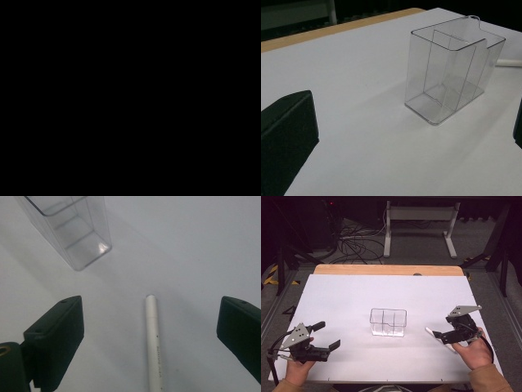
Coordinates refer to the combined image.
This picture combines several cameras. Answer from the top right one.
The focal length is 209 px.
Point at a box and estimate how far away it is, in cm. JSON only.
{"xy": [451, 68], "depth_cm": 21.4}
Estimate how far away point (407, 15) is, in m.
0.619
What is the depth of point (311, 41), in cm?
43.5
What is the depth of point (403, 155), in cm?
22.4
